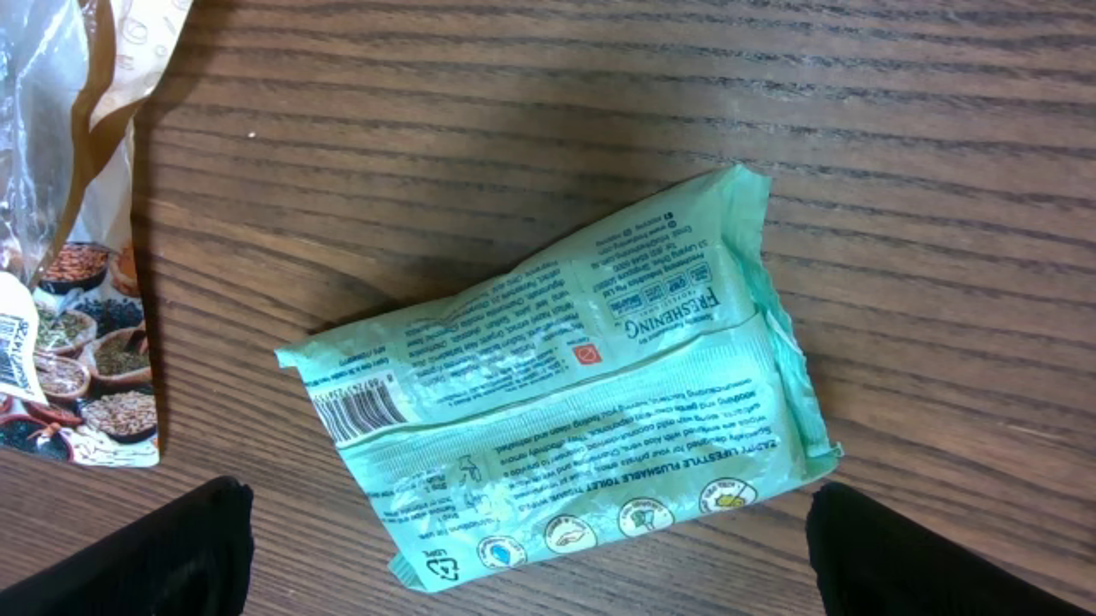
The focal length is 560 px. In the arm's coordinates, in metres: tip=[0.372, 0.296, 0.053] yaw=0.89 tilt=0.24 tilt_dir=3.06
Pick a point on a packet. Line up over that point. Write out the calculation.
Packet: at (565, 409)
Spot straight below the gripper: (563, 424)
Error right in the image: about 0.001 m
Error up in the image: about 0.003 m
Image right, in the arm's axes = (cos(yaw), sin(yaw)) = (cos(0.89), sin(0.89)) = (0.629, 0.777)
Image up, in the arm's axes = (-sin(yaw), cos(yaw)) = (-0.777, 0.629)
Move = error right * image right + error up * image up = 0.001 * (0.629, 0.777) + 0.003 * (-0.777, 0.629) = (-0.002, 0.003) m
New position = tip + move = (0.372, 0.296) + (-0.002, 0.003) = (0.370, 0.299) m
Length of the move = sqrt((-0.002)^2 + 0.003^2) = 0.004 m
Lined up already (within 0.02 m)? 0.004 < 0.02, so yes
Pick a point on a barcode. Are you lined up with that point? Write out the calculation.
Barcode: at (355, 408)
Spot straight below the gripper: (563, 424)
Error right in the image: about -0.051 m
Error up in the image: about 0.000 m
Image right, in the arm's axes = (cos(yaw), sin(yaw)) = (cos(0.89), sin(0.89)) = (0.629, 0.777)
Image up, in the arm's axes = (-sin(yaw), cos(yaw)) = (-0.777, 0.629)
Move = error right * image right + error up * image up = -0.051 * (0.629, 0.777) + 0.000 * (-0.777, 0.629) = (-0.032, -0.040) m
New position = tip + move = (0.372, 0.296) + (-0.032, -0.040) = (0.340, 0.256) m
Length of the move = sqrt((-0.032)^2 + (-0.040)^2) = 0.051 m
Lined up (within 0.02 m)? 0.051 >= 0.02, so no
